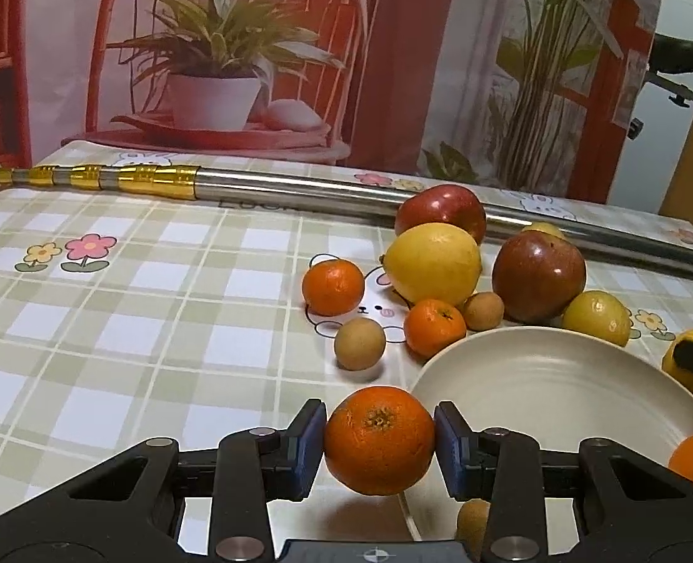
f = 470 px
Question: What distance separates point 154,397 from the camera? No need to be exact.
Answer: 21 cm.

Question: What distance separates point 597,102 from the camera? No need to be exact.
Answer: 67 cm.

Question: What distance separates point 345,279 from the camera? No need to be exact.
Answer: 27 cm.

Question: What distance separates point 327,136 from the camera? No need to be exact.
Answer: 68 cm.

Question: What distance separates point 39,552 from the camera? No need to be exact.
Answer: 5 cm.

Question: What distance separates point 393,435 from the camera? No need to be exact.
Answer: 13 cm.

